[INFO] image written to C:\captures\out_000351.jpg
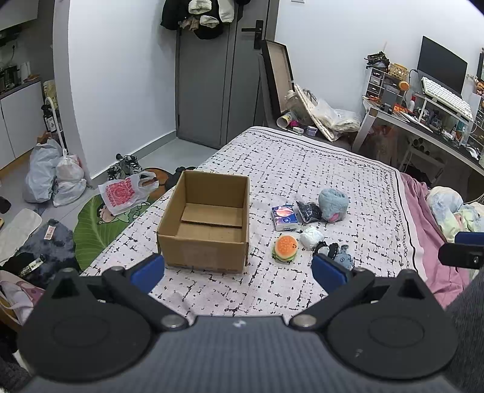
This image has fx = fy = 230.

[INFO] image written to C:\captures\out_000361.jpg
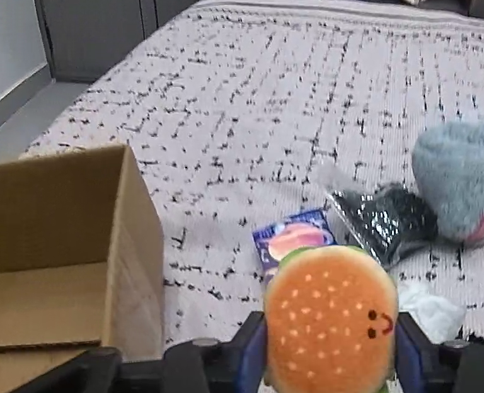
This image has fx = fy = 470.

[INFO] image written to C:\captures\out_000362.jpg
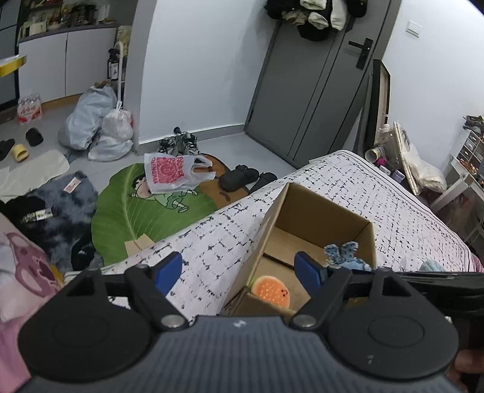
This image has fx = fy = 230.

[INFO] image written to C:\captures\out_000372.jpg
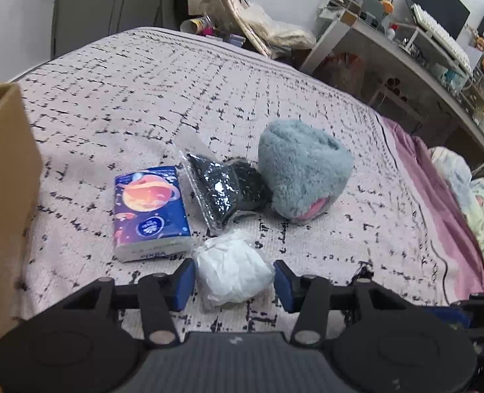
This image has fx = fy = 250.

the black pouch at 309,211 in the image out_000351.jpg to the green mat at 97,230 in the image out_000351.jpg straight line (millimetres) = 1039
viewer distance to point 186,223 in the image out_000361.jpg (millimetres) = 351
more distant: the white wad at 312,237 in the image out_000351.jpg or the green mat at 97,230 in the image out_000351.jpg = green mat
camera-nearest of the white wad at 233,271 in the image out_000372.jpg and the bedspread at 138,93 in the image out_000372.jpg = white wad
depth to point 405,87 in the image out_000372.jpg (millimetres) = 828
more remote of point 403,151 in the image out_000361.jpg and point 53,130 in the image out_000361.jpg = point 53,130 in the image out_000361.jpg
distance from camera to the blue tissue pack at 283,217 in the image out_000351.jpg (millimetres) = 528
